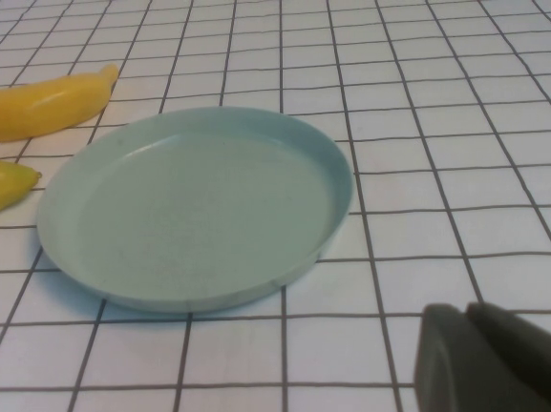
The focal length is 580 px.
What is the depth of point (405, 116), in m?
0.44
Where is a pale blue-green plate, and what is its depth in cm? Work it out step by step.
Location: (192, 210)
Edge pixels: (40, 236), (352, 184)
Size in pixels = sqrt((352 - 40)^2 + (236 - 184)^2) = 316 px
Actual size: about 18.8 cm
Distance = focal length * actual size / size in pixels = 580 * 18.8 / 316 = 34.5 cm
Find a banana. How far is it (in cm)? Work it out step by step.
Location: (39, 109)
Edge pixels: (30, 84), (39, 134)
Size in pixels = sqrt((39 - 30)^2 + (134 - 84)^2) = 51 px
Actual size: about 3.9 cm
Distance = focal length * actual size / size in pixels = 580 * 3.9 / 51 = 44.4 cm
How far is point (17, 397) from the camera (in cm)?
27.6
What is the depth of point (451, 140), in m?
0.41
